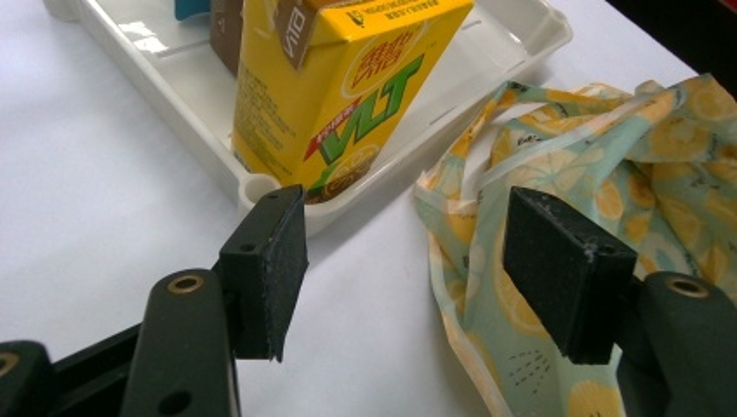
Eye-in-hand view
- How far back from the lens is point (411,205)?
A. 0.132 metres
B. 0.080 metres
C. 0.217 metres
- C.
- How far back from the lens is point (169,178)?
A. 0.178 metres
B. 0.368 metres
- A.
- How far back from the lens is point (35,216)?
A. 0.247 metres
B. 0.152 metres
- B.
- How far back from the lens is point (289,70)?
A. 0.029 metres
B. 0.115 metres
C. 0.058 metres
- B.
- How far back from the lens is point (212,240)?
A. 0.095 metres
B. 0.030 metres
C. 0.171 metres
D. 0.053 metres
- C.
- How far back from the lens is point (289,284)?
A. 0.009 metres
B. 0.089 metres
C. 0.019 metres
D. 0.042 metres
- B.
